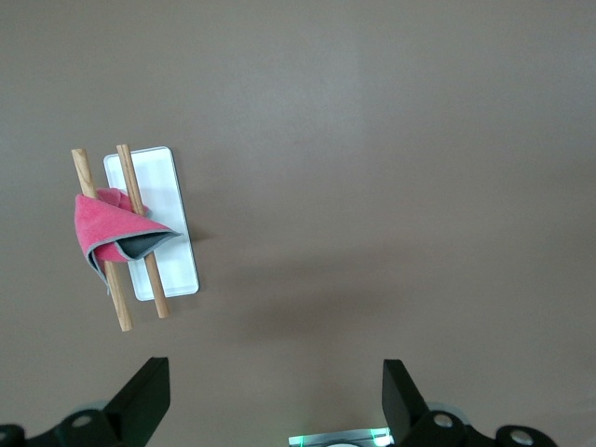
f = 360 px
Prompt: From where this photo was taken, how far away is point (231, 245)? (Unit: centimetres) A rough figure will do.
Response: About 59 centimetres.

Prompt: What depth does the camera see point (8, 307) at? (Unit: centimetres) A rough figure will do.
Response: About 61 centimetres.

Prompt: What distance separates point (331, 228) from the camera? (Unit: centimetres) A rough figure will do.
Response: About 58 centimetres.

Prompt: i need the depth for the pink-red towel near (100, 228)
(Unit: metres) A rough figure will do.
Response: About 0.44 metres.

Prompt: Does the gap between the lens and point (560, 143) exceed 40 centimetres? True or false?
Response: True.

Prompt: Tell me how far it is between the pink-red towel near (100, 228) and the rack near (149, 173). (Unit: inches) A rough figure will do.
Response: About 6 inches.

